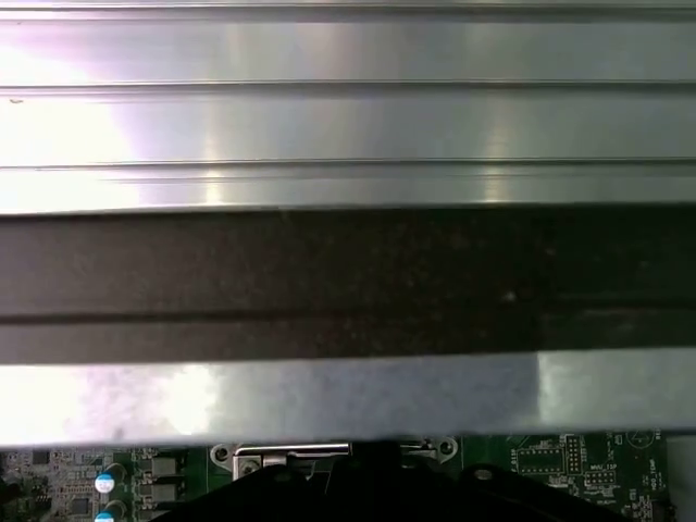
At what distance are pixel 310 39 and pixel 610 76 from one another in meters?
0.15

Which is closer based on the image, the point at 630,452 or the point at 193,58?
the point at 630,452

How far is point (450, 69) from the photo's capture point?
21.1 cm

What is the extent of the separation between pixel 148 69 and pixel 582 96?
0.710 feet

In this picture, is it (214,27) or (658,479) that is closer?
(658,479)

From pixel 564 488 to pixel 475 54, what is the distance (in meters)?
0.20

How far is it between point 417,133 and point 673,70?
0.13 m

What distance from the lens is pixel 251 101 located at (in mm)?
210

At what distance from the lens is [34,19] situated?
211 mm

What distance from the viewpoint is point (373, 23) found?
0.21 m

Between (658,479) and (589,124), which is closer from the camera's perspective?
(658,479)

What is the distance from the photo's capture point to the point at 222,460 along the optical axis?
7.01 inches

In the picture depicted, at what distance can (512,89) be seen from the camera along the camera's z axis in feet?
0.69

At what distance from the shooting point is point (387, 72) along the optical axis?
211 millimetres

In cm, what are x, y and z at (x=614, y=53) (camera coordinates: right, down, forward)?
(13.2, -10.5, 21.1)

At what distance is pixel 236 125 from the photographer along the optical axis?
8.25 inches

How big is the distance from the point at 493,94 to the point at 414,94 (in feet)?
0.13

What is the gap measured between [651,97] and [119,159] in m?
0.27

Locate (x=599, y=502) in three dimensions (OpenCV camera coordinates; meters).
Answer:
(0.108, 0.101, 0.182)

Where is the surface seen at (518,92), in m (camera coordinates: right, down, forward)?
(0.084, -0.086, 0.212)

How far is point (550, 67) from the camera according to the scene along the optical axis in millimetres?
211
